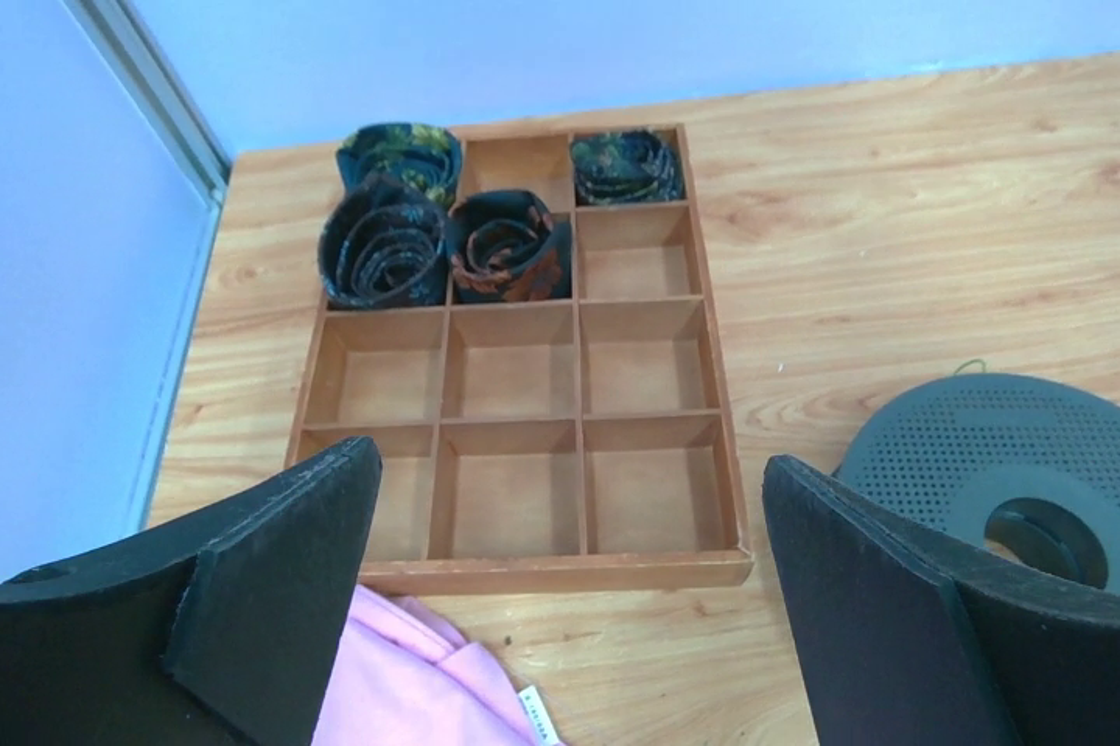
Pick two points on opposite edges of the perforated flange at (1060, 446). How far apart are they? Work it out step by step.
Physical size: about 8.3 cm
Endpoints: (1029, 536), (1080, 390)
Size in the image = sqrt((1080 - 1029)^2 + (536 - 390)^2) = 155 px
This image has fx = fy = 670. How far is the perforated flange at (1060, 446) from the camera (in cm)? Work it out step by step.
Distance from the camera = focal length * physical size / size in the image = 670 * 8.3 / 155 = 35.9 cm
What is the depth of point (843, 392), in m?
0.444
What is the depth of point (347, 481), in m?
0.132
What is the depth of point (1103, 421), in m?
0.350
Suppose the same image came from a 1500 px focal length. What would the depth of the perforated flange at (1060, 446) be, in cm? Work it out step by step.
Distance from the camera = focal length * physical size / size in the image = 1500 * 8.3 / 155 = 80.3 cm
